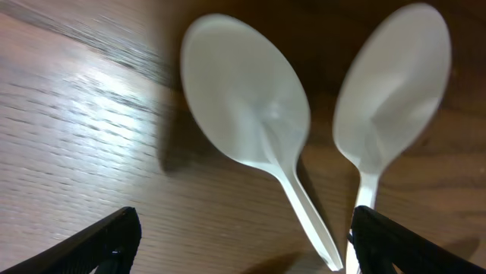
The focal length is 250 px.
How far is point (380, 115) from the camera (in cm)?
9.8
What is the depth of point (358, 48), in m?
0.087
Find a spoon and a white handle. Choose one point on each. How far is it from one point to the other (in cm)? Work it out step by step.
Spoon: at (396, 81), depth ≈ 9.0 cm
White handle: at (316, 230), depth ≈ 13.4 cm
Offset across the image ≈ 7.4 cm
Depth offset = 13.4 - 9.0 = 4.4 cm
Total distance = sqrt(offset across the image^2 + depth offset^2) = sqrt(7.4^2 + 4.4^2) = 8.6 cm
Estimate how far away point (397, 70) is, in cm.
8.8
